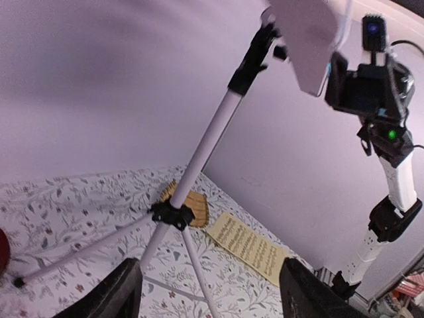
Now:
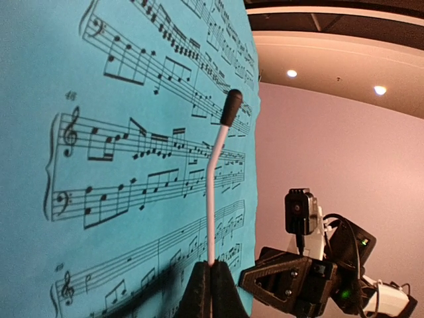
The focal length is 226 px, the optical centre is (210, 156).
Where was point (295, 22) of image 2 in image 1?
out of view
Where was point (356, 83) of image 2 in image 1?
hidden
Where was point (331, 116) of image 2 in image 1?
hidden
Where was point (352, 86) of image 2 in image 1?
hidden
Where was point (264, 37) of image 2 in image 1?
out of view
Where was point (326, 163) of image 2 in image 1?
hidden
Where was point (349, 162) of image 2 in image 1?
hidden
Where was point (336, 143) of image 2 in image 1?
hidden
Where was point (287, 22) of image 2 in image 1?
out of view
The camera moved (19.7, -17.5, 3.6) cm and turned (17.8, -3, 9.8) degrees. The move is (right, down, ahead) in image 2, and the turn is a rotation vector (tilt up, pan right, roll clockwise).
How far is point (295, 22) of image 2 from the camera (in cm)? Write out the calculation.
Same point in image 1: out of view, so can't triangulate
Estimated depth ≈ 198.2 cm
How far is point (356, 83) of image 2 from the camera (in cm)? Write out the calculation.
Same point in image 1: hidden, so can't triangulate
Estimated depth ≈ 236.7 cm
